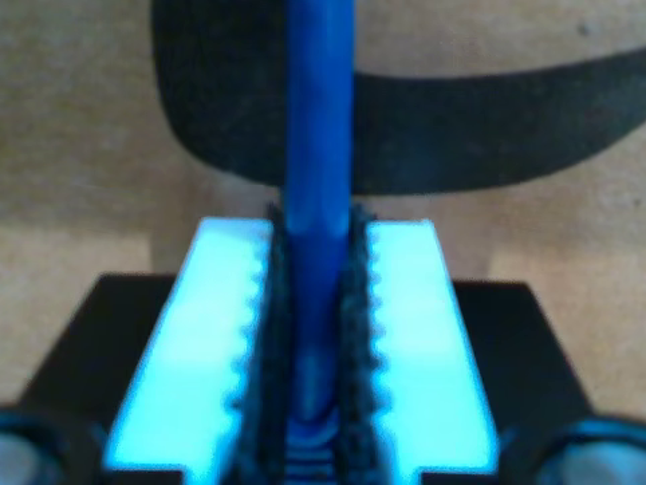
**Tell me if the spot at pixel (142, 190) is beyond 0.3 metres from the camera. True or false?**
False.

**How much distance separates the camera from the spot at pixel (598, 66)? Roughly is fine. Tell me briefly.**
0.12 metres or so.

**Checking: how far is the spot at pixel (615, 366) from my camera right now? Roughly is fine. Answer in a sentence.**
It's about 0.14 metres away.

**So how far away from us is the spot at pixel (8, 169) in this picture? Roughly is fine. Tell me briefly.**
Estimated at 0.13 metres.

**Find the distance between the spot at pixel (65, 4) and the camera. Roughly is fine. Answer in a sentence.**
That's 0.12 metres.

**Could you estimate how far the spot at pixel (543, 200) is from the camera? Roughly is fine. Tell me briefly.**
Depth: 0.13 metres.

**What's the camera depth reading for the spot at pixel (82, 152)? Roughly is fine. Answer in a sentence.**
I'd say 0.13 metres.

